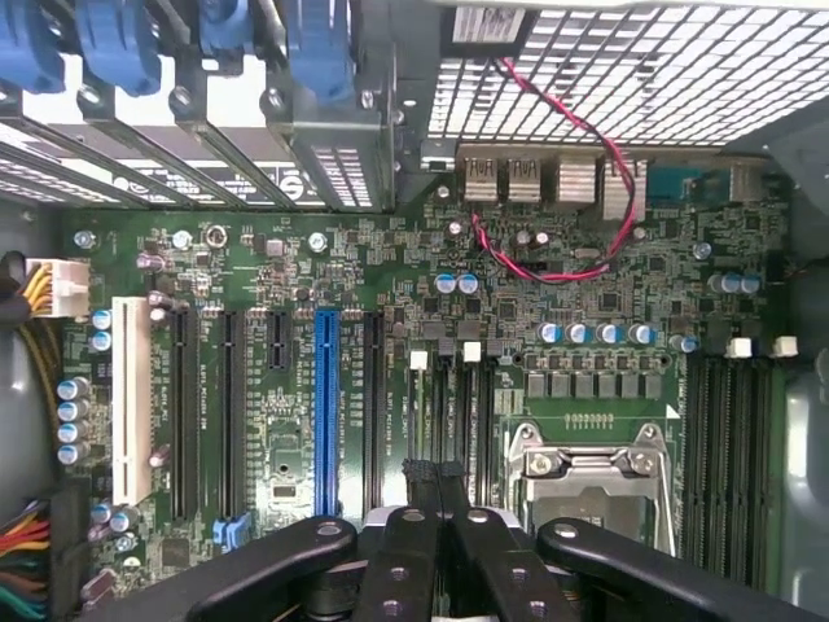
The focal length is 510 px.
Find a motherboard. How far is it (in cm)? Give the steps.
Position in the image: (329, 349)
Edge pixels: (88, 381), (780, 375)
Apparent span = sqrt((780 - 88)^2 + (381 - 375)^2) = 692 px
Actual span ≈ 30.6 cm
Distance = focal length * actual span / apparent span = 510 * 30.6 / 692 = 22.6 cm
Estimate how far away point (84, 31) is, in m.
0.10
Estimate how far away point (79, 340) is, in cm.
21.9
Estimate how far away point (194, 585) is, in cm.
8.1
